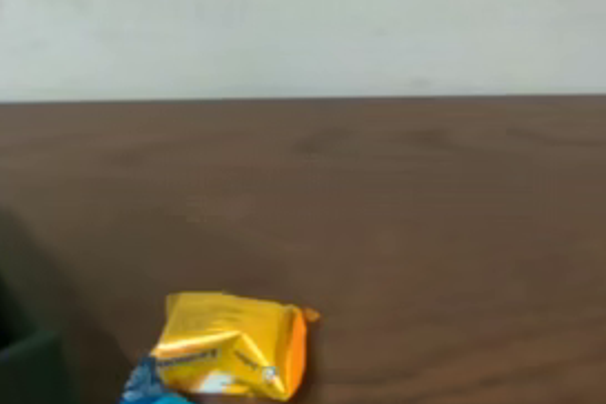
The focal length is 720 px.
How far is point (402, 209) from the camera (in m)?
0.46
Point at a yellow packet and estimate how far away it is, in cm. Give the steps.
Location: (227, 351)
Opposite edges: (164, 334), (306, 359)
Size in the image = √((306 - 164)² + (359 - 334)²) = 144 px
Actual size ≈ 6.2 cm
Distance = focal length · actual size / size in the image = 720 · 6.2 / 144 = 31.0 cm
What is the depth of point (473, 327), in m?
0.36
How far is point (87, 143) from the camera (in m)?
0.54
